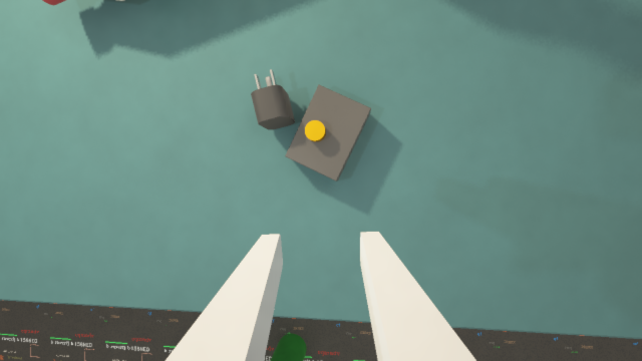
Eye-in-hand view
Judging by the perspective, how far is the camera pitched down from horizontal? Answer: 84 degrees.
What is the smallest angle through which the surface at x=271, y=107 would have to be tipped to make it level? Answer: 1 degree.
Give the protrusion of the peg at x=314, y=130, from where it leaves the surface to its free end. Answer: 0.9 cm.
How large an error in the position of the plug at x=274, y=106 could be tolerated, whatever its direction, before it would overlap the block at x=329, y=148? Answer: 0.8 cm.
